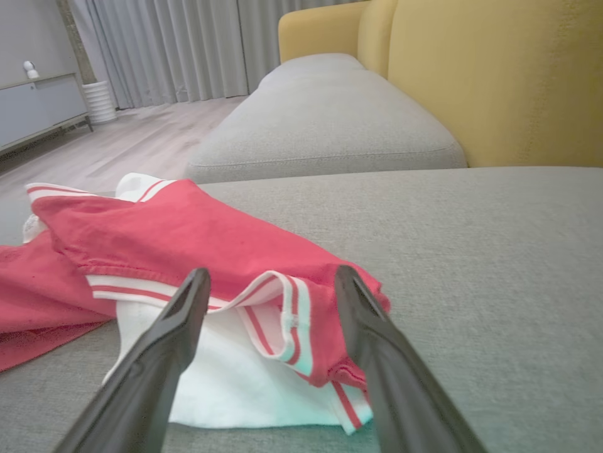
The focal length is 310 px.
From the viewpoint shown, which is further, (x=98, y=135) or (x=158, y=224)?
(x=98, y=135)

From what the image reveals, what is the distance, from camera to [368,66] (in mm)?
1811

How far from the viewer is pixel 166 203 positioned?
222 millimetres

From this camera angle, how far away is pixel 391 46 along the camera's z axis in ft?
4.636

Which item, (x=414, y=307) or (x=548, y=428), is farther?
(x=414, y=307)

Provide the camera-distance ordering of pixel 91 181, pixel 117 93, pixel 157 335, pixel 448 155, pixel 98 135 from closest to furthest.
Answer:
pixel 157 335, pixel 448 155, pixel 91 181, pixel 98 135, pixel 117 93

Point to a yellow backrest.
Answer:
[525,81]

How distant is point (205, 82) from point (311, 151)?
351.0 centimetres

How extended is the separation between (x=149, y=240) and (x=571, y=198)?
36.5 centimetres

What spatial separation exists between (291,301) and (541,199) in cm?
28.7

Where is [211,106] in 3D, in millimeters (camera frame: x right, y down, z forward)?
(-932, -1239, 3209)

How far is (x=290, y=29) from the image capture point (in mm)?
2544

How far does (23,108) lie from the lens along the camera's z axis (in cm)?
202.3

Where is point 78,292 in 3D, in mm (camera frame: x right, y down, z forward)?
(-136, 40, 172)

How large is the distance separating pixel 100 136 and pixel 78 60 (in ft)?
3.371

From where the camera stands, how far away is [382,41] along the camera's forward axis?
4.956 feet

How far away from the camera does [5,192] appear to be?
1568 millimetres

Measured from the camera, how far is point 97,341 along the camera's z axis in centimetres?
17.4
